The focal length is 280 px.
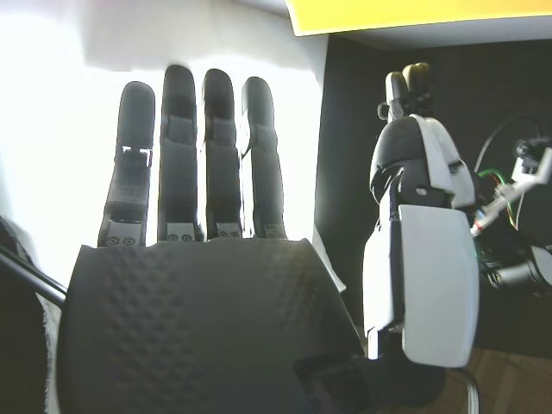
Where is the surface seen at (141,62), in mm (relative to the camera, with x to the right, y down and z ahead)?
(-197, -219, 383)

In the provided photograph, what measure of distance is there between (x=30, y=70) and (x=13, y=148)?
0.10m

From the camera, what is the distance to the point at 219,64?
0.45 metres

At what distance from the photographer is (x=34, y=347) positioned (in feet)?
1.40

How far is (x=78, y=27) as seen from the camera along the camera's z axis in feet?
1.08

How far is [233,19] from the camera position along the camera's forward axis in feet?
1.47

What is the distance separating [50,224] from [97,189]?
7.6cm

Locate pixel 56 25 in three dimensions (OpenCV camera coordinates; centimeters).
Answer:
(-27.3, -23.2, 31.7)

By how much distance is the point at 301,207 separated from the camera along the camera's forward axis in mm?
636

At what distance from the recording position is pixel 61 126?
347 millimetres

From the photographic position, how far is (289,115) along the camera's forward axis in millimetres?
554

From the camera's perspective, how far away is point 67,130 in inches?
13.84

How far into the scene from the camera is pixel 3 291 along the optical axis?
378 millimetres

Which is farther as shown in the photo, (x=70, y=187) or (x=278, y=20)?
(x=278, y=20)

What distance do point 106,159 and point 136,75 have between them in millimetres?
129

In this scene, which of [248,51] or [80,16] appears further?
[248,51]

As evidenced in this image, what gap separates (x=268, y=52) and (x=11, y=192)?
0.45m

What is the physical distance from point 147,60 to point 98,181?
7.41 inches

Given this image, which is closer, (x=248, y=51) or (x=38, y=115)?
(x=38, y=115)

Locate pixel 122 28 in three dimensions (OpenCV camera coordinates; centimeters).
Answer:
(-21.4, -25.5, 36.0)

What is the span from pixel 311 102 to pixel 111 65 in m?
0.37
